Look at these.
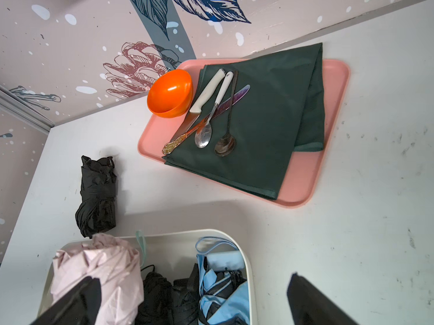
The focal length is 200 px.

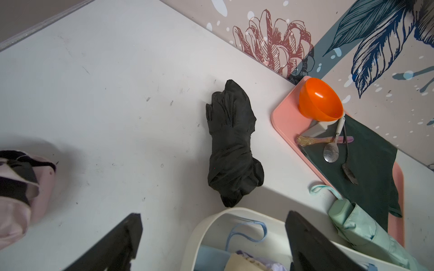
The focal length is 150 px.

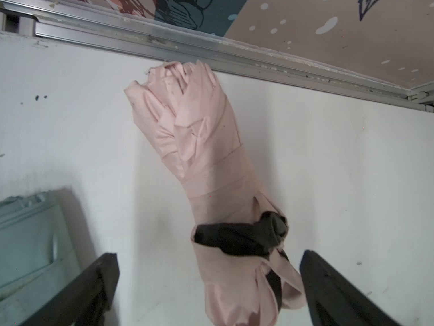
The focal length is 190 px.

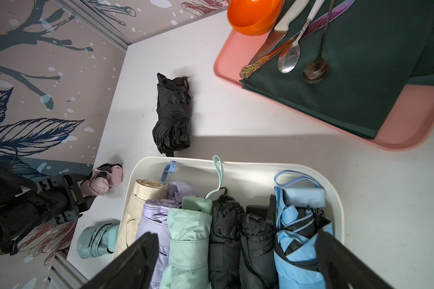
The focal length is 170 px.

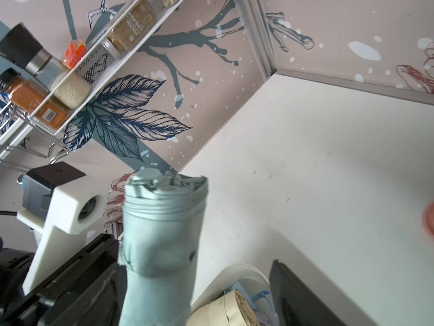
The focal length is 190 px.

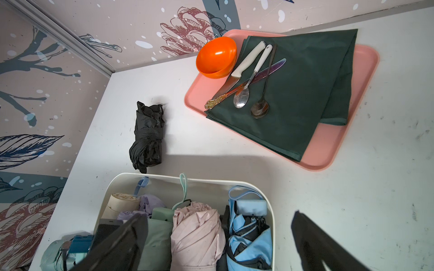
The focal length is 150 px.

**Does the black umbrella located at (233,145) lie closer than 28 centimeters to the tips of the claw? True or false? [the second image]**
true

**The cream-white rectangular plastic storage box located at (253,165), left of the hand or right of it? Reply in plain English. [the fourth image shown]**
Looks like right.

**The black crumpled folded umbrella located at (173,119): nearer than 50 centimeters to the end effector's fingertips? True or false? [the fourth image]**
true

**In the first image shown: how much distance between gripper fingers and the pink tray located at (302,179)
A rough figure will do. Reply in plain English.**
Something like 28 centimeters.

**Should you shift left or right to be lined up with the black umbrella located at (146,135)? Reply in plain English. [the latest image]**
Going by the photo, left.

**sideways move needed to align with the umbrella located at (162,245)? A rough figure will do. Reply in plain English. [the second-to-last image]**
Estimate: 2 centimeters to the left.

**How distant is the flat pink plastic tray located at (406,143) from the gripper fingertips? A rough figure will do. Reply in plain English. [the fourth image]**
Distance is 26 centimeters.

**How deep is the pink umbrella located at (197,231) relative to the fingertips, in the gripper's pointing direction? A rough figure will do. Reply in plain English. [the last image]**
Around 7 centimeters to go.

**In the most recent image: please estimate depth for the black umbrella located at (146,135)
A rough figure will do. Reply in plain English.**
Estimated at 40 centimeters.

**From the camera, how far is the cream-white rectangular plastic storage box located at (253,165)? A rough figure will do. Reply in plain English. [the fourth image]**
The cream-white rectangular plastic storage box located at (253,165) sits about 24 centimeters away.

